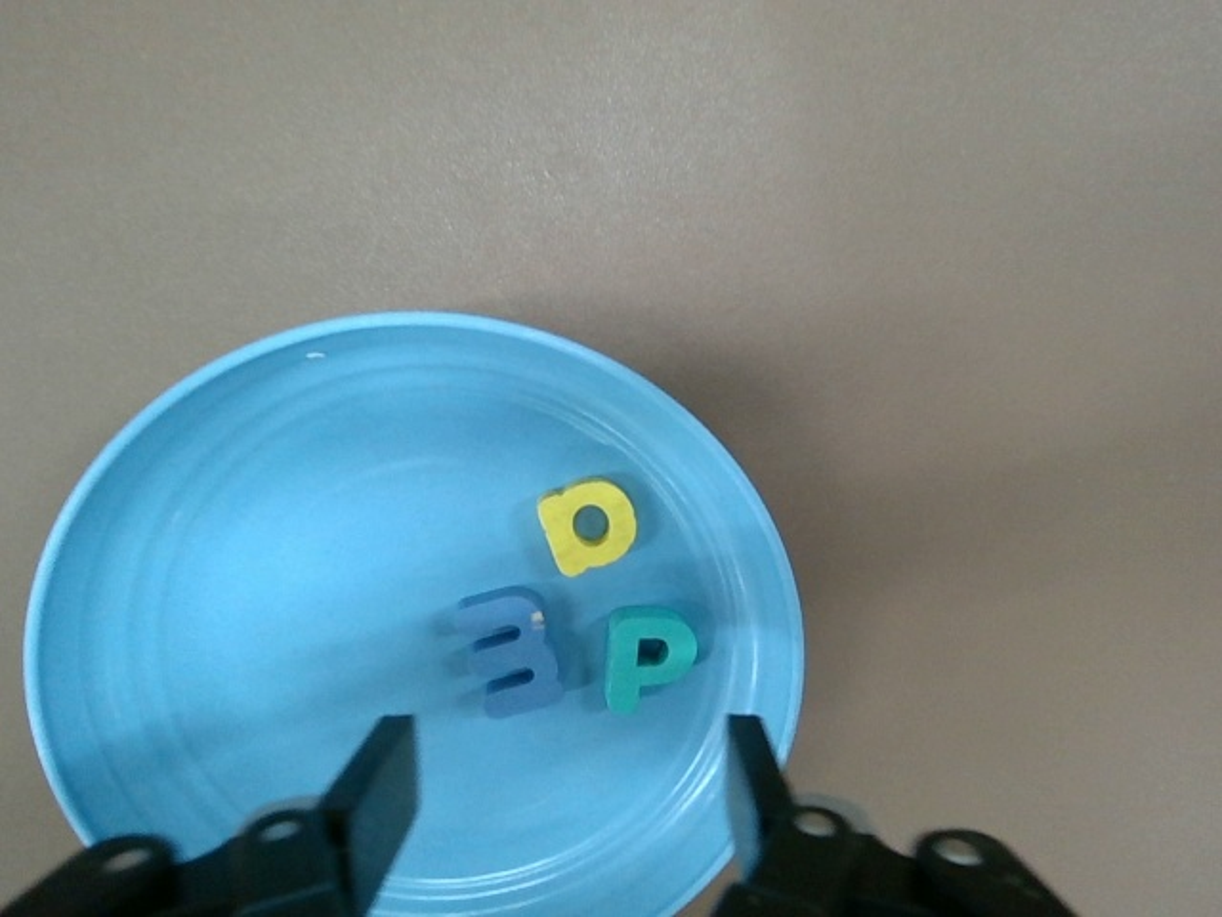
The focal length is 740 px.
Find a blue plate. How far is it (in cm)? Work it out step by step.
Location: (174, 518)
Edge pixels: (27, 615), (800, 615)
Span in pixels = 800 - 27 = 773 px
Actual span ≈ 18.9 cm
Depth = focal length × actual span / span in pixels = 740 × 18.9 / 773 = 18.1 cm
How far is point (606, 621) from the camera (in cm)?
21.3
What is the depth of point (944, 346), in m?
0.211
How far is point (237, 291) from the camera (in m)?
0.186
